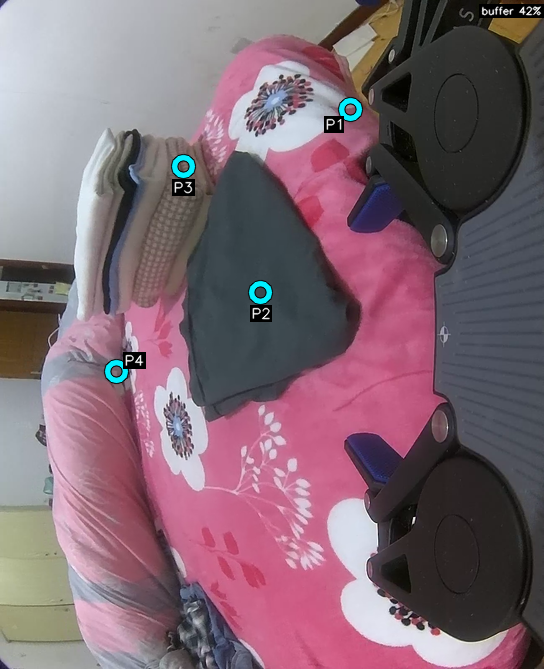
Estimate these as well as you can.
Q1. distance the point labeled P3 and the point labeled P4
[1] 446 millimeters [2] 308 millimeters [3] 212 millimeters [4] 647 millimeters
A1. 4

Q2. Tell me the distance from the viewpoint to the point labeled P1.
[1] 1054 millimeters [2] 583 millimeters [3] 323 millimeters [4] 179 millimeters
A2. 3

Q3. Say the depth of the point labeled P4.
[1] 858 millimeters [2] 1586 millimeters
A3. 1

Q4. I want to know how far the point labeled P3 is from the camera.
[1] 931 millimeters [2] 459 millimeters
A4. 2

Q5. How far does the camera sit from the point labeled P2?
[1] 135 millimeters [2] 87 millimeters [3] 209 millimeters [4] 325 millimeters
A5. 4

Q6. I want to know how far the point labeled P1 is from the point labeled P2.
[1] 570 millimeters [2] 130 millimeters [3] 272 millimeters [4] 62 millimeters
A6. 3

